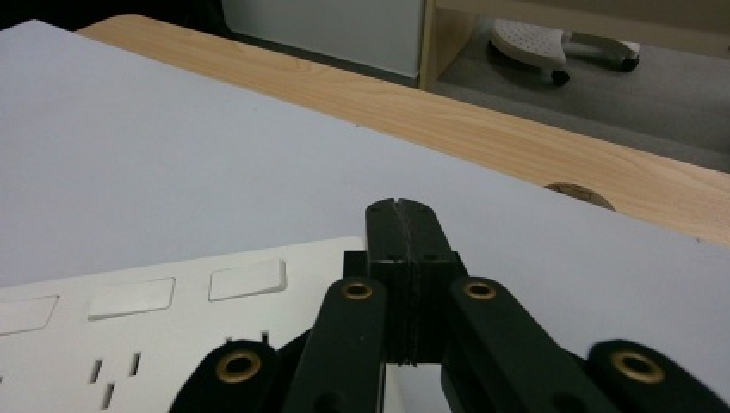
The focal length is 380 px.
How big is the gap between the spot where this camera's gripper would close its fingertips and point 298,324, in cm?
5.4

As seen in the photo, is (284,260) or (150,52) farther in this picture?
(150,52)

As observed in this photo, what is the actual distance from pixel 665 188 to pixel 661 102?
1.504 meters

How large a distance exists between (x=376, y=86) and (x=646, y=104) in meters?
1.492

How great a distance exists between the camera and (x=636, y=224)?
196 millimetres

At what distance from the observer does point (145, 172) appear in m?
0.230

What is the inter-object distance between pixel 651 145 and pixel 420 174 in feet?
4.441

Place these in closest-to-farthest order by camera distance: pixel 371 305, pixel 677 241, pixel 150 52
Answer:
pixel 371 305 < pixel 677 241 < pixel 150 52

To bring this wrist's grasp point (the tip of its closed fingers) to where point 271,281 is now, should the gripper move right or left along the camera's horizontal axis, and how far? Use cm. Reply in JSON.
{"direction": "left", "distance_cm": 4.5}

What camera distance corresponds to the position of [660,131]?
1264mm

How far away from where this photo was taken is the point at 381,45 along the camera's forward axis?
1358 mm

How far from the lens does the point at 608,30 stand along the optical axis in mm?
1017

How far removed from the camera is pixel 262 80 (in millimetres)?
346

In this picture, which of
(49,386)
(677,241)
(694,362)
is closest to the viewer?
(49,386)

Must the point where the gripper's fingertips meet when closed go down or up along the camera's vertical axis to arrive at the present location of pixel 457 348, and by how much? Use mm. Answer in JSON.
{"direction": "down", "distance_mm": 20}

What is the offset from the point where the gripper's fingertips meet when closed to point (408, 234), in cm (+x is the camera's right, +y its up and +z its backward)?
(0.2, 0.0, 2.5)

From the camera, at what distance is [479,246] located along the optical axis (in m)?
0.187

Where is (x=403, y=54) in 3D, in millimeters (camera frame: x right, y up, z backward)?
(142, 545, -1339)

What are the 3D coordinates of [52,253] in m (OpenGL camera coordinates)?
(-0.159, -0.024, -0.189)

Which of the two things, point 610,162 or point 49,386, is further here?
point 610,162

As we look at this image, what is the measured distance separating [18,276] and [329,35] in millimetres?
1430

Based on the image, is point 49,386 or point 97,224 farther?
point 97,224

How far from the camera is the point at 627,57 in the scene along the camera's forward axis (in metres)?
1.503

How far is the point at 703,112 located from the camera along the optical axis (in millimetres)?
1332

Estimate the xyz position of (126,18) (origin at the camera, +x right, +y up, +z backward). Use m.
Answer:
(-0.290, 0.230, -0.453)

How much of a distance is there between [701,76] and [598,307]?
1.924 m

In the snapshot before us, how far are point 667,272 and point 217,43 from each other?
42.9 centimetres
